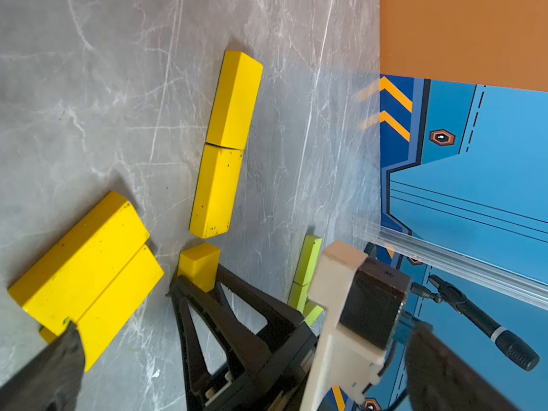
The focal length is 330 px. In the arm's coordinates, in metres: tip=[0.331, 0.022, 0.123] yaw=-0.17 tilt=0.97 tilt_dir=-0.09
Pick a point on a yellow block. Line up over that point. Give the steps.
Yellow block: at (240, 78)
Where the gripper would land: (52, 220)
Error right in the picture ≈ 0.126 m
Error up in the picture ≈ 0.043 m
Picture right, in the arm's axes = (cos(yaw), sin(yaw)) = (cos(-0.17), sin(-0.17)) = (0.986, -0.169)
Picture up, in the arm's axes = (-sin(yaw), cos(yaw)) = (0.169, 0.986)
Move = error right × picture right + error up × picture up = 0.126 × (0.986, -0.169) + 0.043 × (0.169, 0.986) = (0.132, 0.021) m
New position = tip + move = (0.331, 0.022) + (0.132, 0.021) = (0.463, 0.043) m
Distance to move = √(0.132² + 0.021²) = 0.134 m
Lined up before the move (within 0.02 m)? 0.134 ≥ 0.02, so no
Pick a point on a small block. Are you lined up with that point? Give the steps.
Small block: at (197, 258)
Where the gripper would land: (52, 220)
Error right in the picture ≈ 0.077 m
Error up in the picture ≈ -0.066 m
Picture right, in the arm's axes = (cos(yaw), sin(yaw)) = (cos(-0.17), sin(-0.17)) = (0.986, -0.169)
Picture up, in the arm's axes = (-sin(yaw), cos(yaw)) = (0.169, 0.986)
Move = error right × picture right + error up × picture up = 0.077 × (0.986, -0.169) + (-0.066) × (0.169, 0.986) = (0.065, -0.078) m
New position = tip + move = (0.331, 0.022) + (0.065, -0.078) = (0.396, -0.056) m
Distance to move = √(0.065² + (-0.078)²) = 0.102 m
Lined up (within 0.02 m)? 0.102 ≥ 0.02, so no
